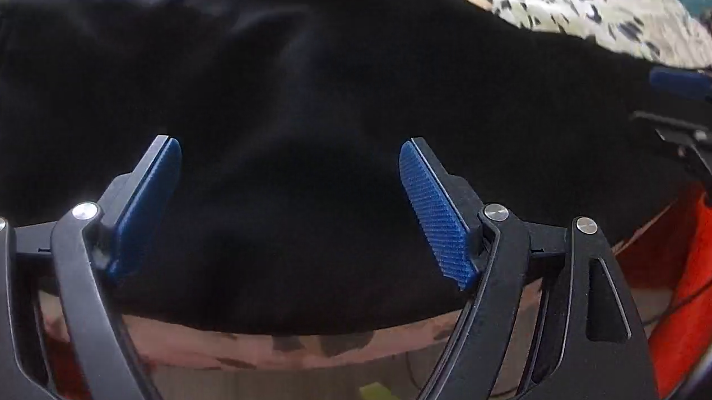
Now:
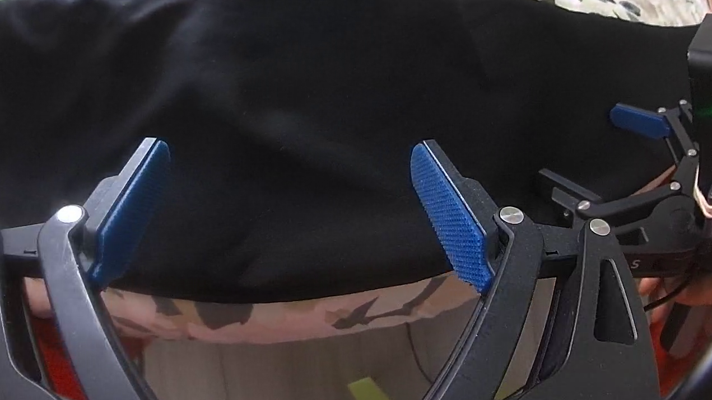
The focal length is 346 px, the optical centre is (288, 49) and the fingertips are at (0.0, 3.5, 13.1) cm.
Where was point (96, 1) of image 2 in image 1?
[182, 5]
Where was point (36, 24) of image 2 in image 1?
[106, 26]
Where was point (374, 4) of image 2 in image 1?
[456, 33]
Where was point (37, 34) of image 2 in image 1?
[111, 41]
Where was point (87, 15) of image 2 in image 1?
[172, 21]
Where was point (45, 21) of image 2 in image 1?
[118, 23]
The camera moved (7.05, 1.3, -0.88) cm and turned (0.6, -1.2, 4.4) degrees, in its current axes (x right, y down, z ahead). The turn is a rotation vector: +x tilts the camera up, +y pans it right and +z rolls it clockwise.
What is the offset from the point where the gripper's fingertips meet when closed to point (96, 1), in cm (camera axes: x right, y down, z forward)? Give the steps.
Match in image 1: (182, 5)
Lens distortion: too large to triangulate
Estimated depth ≈ 21.2 cm
Right of the camera ≈ -13.3 cm
Down from the camera ≈ -3.3 cm
From the fingertips = (right, down, depth) - fingertips = (-13.3, -3.3, 21.2) - (0.0, 3.5, 13.1) = (-13.3, -6.8, 8.1) cm
Between the fingers? no
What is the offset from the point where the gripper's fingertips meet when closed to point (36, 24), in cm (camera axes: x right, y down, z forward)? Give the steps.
Match in image 1: (106, 26)
Lens distortion: too large to triangulate
Estimated depth ≈ 19.3 cm
Right of the camera ≈ -17.5 cm
Down from the camera ≈ -1.7 cm
From the fingertips = (right, down, depth) - fingertips = (-17.5, -1.7, 19.3) - (0.0, 3.5, 13.1) = (-17.5, -5.2, 6.2) cm
Between the fingers? no
